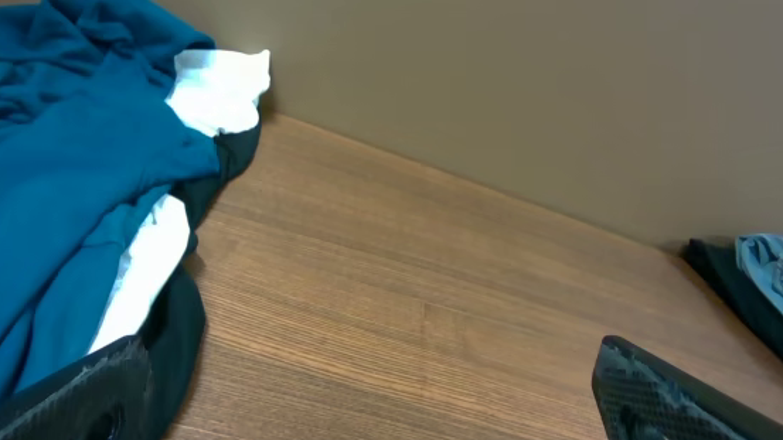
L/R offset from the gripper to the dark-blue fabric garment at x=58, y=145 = 23.4 cm to the left
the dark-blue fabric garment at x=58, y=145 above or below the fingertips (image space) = above
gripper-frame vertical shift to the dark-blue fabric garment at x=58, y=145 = 4.1 cm down
